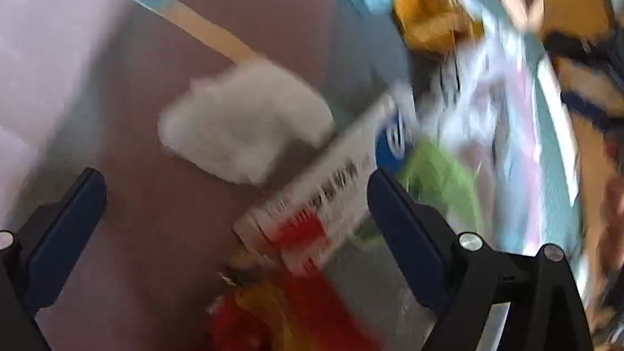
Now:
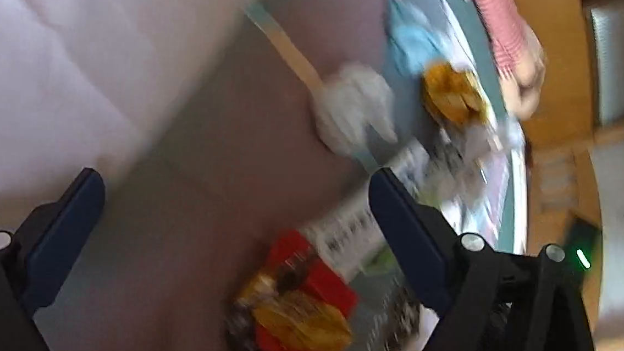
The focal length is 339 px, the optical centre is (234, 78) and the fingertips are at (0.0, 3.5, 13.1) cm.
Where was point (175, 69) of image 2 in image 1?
[60, 77]
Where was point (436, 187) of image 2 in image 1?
[437, 125]
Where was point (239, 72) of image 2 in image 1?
[135, 62]
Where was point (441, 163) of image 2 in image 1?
[439, 97]
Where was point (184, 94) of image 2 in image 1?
[72, 98]
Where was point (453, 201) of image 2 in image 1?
[465, 135]
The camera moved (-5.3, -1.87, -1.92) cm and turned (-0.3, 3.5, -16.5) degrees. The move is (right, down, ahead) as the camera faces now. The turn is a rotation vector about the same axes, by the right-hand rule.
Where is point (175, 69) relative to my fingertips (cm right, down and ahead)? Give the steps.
Match in image 1: (60, 77)
Lens distortion: too large to triangulate
Depth ≈ 14.4 cm
Right of the camera = (x − centre x) × depth ÷ focal length = (175 − 234) × 14.4 ÷ 339 = -2.5 cm
Down from the camera = (y − centre y) × depth ÷ focal length = (69 − 78) × 14.4 ÷ 339 = -0.4 cm
From the fingertips = (right, down, depth) − fingertips = (-2.5, -0.4, 14.4) − (0.0, 3.5, 13.1) = (-2.5, -3.9, 1.3) cm
Between the fingers? no
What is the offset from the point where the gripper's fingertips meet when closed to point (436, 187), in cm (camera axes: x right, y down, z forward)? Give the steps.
Match in image 1: (437, 125)
Lens distortion: too large to triangulate
Depth ≈ 25.0 cm
Right of the camera ≈ 17.9 cm
Down from the camera ≈ 9.7 cm
From the fingertips = (right, down, depth) − fingertips = (17.9, 9.7, 25.0) − (0.0, 3.5, 13.1) = (17.9, 6.2, 11.9) cm
Between the fingers? no
